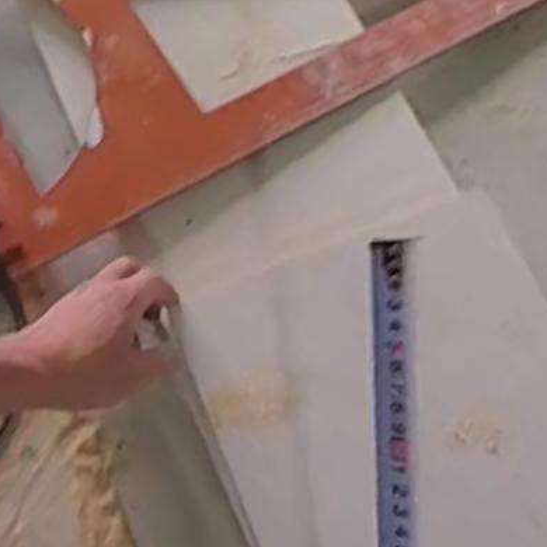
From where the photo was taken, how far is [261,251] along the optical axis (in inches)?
26.48

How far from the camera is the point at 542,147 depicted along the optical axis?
73.1 cm

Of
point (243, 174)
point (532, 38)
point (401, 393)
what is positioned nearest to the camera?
point (401, 393)

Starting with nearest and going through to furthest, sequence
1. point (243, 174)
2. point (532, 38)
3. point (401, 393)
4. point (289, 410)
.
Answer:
point (401, 393) → point (289, 410) → point (243, 174) → point (532, 38)

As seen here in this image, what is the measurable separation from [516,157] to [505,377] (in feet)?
0.640

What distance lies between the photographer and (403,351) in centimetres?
44.4

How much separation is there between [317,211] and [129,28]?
0.214 meters

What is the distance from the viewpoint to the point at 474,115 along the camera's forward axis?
2.401 ft

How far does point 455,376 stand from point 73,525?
0.917ft

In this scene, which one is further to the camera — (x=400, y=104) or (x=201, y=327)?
(x=400, y=104)

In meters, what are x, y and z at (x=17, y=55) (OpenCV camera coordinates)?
(-0.214, -0.182, 0.720)

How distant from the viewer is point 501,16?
751 mm

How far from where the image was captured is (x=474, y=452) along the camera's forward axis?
2.031ft

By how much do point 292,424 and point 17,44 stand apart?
384 mm

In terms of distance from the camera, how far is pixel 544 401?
24.34 inches

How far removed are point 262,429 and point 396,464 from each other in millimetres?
176

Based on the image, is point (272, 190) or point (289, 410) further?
point (272, 190)

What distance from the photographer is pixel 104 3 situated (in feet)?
2.328

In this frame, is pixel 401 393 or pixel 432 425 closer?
pixel 401 393

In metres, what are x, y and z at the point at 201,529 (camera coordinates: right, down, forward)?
(-0.050, 0.172, 0.617)

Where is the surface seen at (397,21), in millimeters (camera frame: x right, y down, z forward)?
(102, -208, 733)

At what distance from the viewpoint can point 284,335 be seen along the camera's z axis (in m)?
0.627
